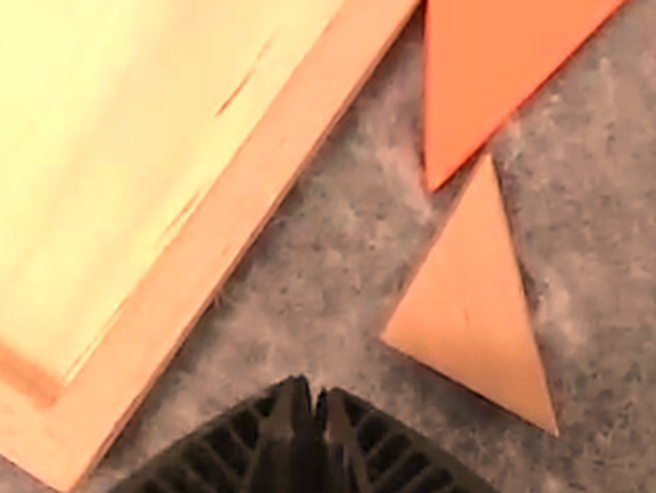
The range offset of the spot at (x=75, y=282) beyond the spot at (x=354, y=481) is 0.044 m.
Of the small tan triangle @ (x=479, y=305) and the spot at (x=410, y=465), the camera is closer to the spot at (x=410, y=465).
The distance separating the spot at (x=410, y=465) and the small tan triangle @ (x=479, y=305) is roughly 0.044 m.
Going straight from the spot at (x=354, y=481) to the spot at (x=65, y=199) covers 0.074 m.
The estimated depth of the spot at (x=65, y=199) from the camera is 0.156 m.
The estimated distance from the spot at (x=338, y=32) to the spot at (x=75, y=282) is 0.059 m.
